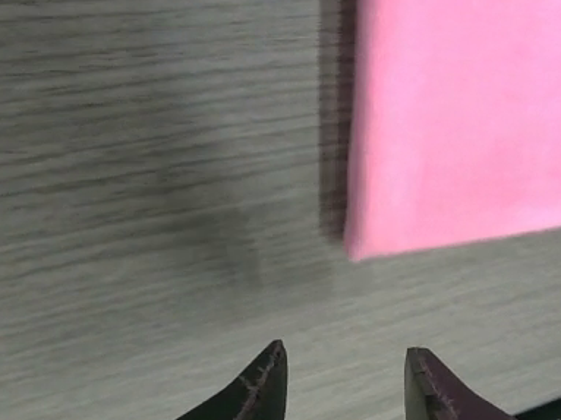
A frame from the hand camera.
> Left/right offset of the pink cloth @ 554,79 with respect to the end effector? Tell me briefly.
5.3 cm right to line up with the pink cloth @ 554,79.
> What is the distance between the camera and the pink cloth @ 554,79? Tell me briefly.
Depth: 14.6 cm.
